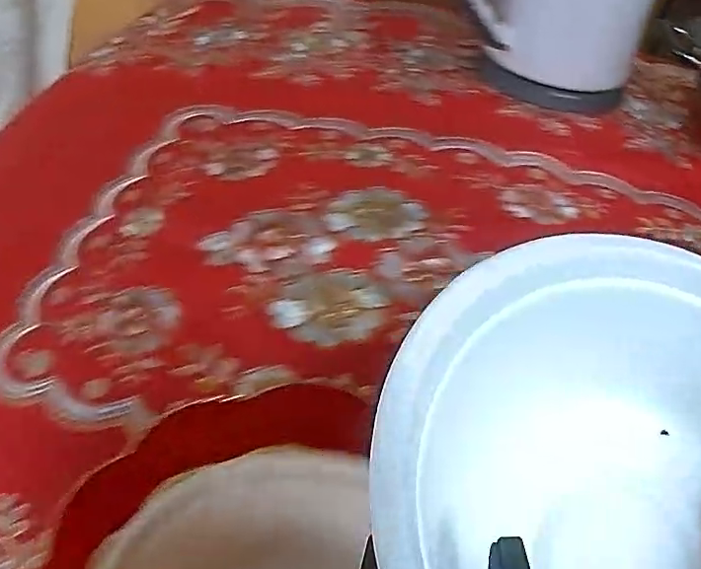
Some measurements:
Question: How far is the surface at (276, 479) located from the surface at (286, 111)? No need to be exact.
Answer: Roughly 329 millimeters in a straight line.

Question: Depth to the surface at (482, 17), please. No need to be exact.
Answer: Somewhere near 430 millimeters.

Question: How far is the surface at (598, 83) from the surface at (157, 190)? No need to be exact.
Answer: Somewhere around 351 millimeters.

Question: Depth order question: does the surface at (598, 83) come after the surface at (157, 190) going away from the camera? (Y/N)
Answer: Y.

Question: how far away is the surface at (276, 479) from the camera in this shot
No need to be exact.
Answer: Estimated at 188 millimeters.

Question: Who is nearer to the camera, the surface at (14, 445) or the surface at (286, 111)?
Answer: Looks like the surface at (14, 445).

